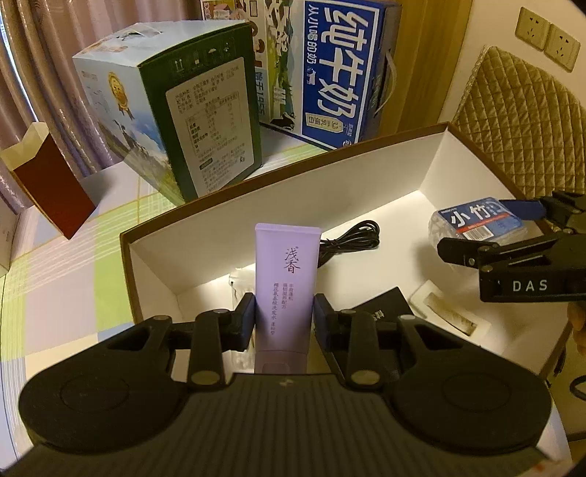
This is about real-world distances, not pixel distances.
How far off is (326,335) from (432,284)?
19.4cm

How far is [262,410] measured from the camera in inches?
1.95

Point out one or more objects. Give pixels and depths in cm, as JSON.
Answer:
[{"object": "tube", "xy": [286, 279], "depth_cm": 14.4}]

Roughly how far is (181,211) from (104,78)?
20.3 cm

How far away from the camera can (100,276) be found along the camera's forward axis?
10.94 inches

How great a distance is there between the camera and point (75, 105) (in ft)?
2.671

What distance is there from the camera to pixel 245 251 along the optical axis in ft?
0.856

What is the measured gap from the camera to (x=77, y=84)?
74.7 cm

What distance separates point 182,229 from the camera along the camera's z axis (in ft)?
0.648

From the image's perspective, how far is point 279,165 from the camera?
0.380 m

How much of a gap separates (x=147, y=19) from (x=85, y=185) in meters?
0.898

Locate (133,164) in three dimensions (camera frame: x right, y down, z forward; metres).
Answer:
(-0.232, -0.103, 0.356)

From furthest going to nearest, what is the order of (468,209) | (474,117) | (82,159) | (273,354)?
(82,159)
(474,117)
(468,209)
(273,354)

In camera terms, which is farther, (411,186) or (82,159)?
(82,159)

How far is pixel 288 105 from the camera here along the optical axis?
36.9 centimetres

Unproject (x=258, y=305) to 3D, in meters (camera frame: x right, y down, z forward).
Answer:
(-0.015, 0.038, 0.141)

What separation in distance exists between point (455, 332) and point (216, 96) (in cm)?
31.8
